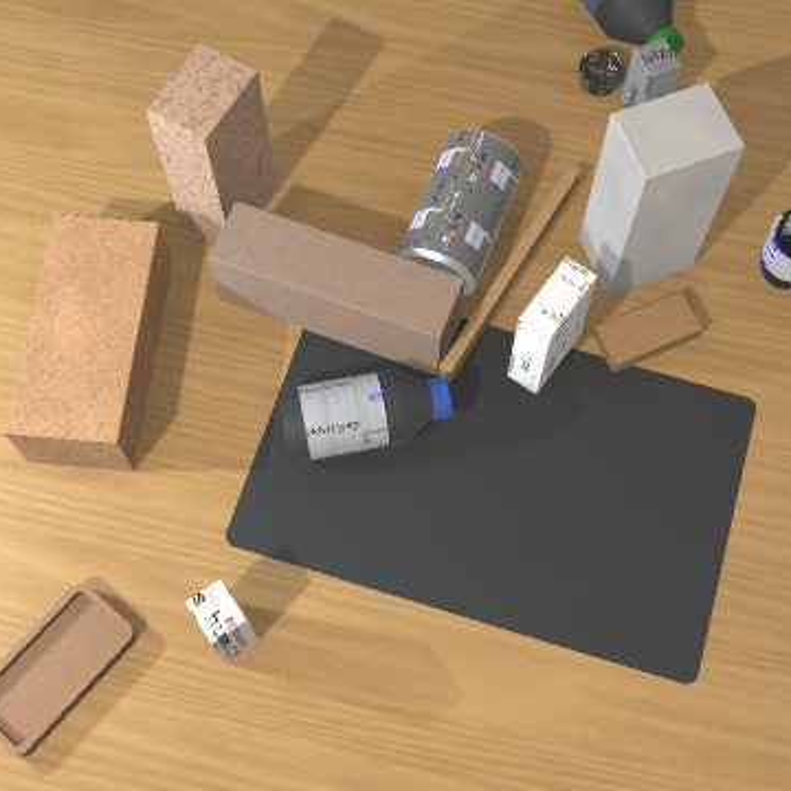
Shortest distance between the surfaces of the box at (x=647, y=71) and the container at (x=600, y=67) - 6 mm
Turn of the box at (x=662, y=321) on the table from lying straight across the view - 24 deg
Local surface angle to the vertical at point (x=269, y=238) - 90 deg
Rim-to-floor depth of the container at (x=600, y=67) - 12 mm
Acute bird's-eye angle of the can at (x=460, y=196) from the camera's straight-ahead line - 22 deg
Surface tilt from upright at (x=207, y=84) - 90 deg
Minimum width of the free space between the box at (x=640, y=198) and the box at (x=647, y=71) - 85 mm
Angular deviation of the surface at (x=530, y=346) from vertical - 0 deg
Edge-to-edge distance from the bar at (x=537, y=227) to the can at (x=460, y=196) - 9 mm
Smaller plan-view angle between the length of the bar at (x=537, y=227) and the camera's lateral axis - 59 deg
